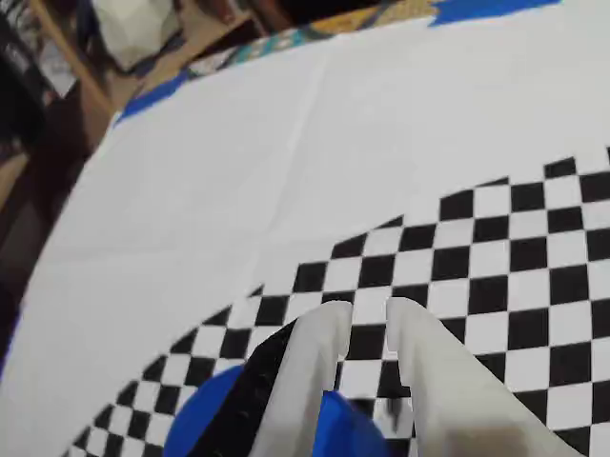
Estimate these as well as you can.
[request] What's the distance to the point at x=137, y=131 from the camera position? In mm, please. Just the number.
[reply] 523
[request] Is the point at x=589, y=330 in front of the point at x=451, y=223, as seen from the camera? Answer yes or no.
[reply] yes
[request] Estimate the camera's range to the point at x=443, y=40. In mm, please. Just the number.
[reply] 387
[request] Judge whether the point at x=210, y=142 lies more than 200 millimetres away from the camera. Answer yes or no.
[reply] yes
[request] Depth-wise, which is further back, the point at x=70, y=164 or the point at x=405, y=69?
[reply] point at x=70, y=164
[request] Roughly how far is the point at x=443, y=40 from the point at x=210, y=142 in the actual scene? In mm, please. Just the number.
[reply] 213
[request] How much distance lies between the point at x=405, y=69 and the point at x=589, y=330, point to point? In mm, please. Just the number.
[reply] 251
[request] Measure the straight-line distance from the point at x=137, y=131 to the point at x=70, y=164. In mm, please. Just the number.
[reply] 827
